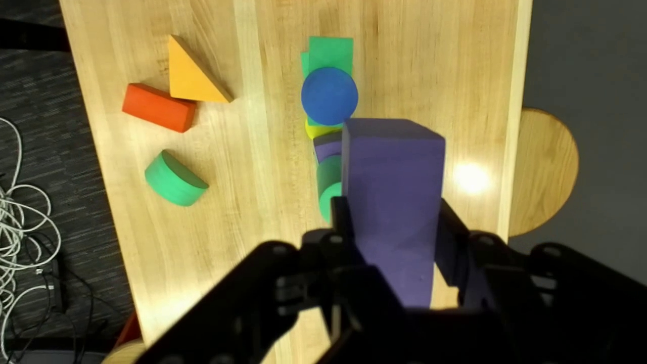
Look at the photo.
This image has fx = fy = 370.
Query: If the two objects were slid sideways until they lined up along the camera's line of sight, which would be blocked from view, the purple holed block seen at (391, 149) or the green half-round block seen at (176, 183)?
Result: the green half-round block
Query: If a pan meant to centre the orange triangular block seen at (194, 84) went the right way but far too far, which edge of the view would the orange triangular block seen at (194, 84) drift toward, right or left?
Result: right
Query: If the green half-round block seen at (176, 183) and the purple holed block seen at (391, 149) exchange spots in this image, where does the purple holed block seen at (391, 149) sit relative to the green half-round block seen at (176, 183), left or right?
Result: left
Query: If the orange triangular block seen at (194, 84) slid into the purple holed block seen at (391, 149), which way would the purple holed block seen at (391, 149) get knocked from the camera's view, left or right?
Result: right
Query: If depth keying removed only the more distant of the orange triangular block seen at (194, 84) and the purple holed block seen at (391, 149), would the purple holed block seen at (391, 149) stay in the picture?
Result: yes
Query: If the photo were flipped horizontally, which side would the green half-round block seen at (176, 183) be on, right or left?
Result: right
